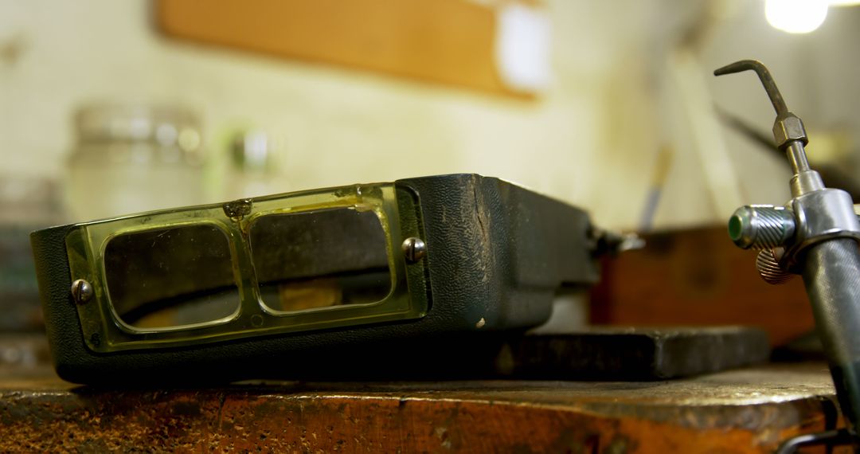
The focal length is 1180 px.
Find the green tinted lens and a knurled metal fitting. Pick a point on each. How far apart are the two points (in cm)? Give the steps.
Green tinted lens: at (319, 260), depth: about 36.5 cm
Knurled metal fitting: at (761, 226), depth: about 30.1 cm
Gap across the image: about 11.9 cm
Depth gap = 36.5 - 30.1 = 6.4 cm
Straight-line distance = sqrt(gap across the image^2 + depth gap^2) = sqrt(11.9^2 + 6.4^2) = 13.5 cm
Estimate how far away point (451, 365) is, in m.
0.372
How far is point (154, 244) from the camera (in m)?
0.353
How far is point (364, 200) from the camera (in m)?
0.334
